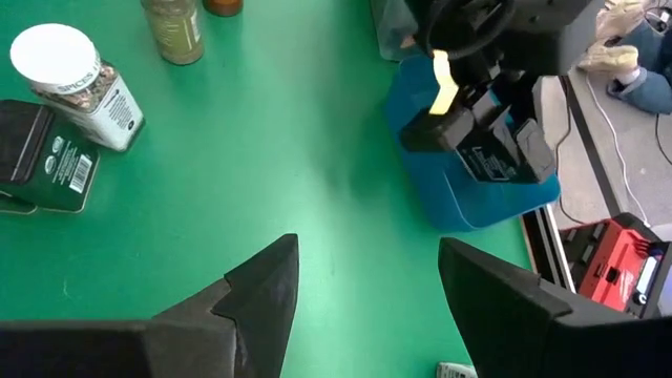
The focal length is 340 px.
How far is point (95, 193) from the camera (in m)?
0.294
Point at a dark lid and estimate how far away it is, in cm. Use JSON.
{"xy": [26, 117], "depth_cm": 22.5}
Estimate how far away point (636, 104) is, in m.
1.829
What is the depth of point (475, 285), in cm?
8.3
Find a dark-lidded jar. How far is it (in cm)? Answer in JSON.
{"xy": [171, 15], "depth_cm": 28.9}
